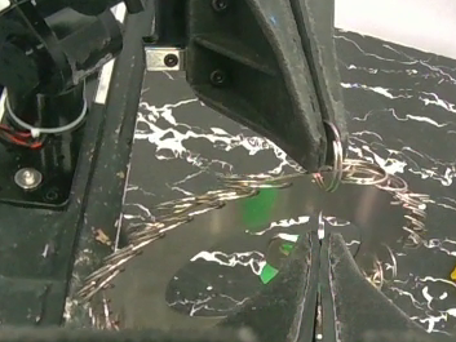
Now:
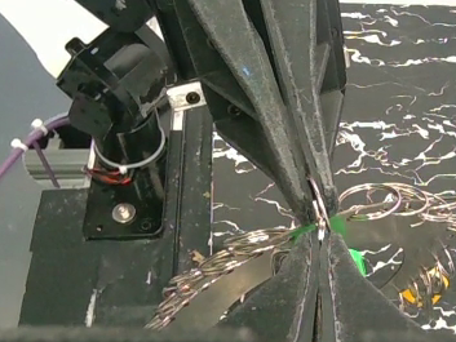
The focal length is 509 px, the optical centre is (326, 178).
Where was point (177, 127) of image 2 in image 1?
[100, 100]
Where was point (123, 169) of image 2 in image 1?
[35, 132]
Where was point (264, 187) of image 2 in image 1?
[183, 177]
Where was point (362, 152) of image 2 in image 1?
[283, 161]
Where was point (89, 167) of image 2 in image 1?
out of view
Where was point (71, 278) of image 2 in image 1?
out of view
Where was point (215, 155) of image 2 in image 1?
[136, 136]
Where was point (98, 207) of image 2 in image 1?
out of view
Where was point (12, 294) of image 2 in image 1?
out of view
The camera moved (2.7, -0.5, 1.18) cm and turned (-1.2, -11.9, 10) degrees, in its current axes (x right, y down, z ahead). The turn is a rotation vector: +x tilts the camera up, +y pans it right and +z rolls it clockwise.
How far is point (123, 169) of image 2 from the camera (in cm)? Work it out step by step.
Same point in image 1: (35, 132)
Lens distortion: small
Corrected for the turn = (35, 132) rotated by (1.2, 11.9, -10) degrees = (157, 164)
Shift in x = 157 - 123 = 34 px
Pixels from centre = 157 - 326 = -169 px
Depth = (focal length × move right - pixels from centre × move ahead) / shift = (509 × 2.7 - (-169) × 1.18) / 34 = (1374.3 - (-199.42)) / 34 = 1573.72 / 34 = 46.3 cm
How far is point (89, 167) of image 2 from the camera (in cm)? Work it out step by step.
Same point in image 1: out of view, so can't triangulate
Depth ≈ 47.8 cm
